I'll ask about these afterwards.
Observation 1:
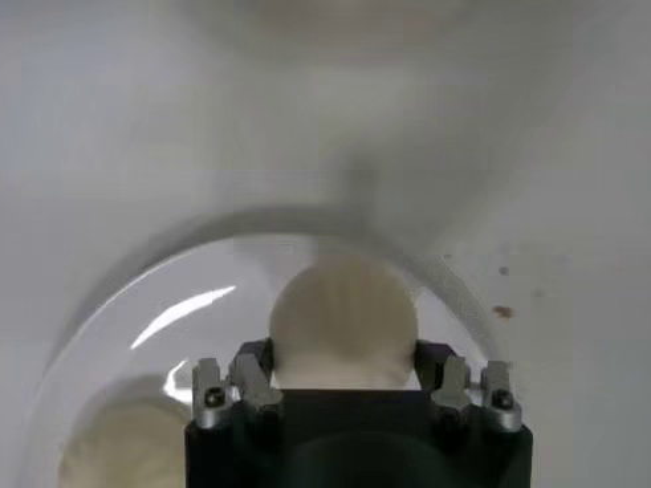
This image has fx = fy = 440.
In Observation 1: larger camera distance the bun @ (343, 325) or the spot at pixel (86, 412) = spot at pixel (86, 412)
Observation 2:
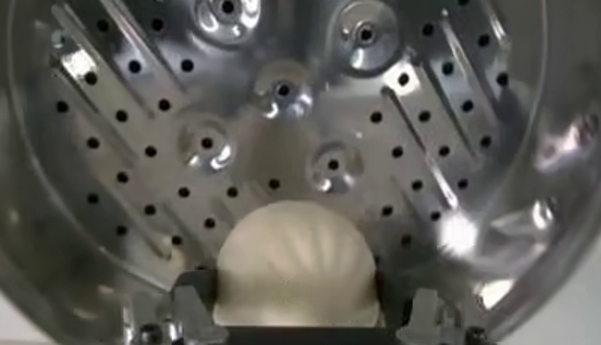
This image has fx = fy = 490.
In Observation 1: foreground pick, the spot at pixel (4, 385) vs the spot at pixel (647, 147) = spot at pixel (4, 385)
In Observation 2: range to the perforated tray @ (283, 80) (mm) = 254
